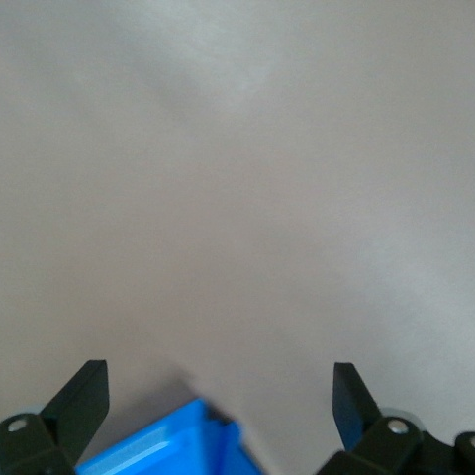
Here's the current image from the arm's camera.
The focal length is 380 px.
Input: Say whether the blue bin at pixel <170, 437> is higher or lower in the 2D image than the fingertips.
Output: lower
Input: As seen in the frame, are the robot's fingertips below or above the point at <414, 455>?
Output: above
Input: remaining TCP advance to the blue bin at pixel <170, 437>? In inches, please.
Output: roughly 10.6 in
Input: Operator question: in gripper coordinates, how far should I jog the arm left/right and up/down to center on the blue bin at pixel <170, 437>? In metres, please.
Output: left by 0.078 m; down by 0.194 m
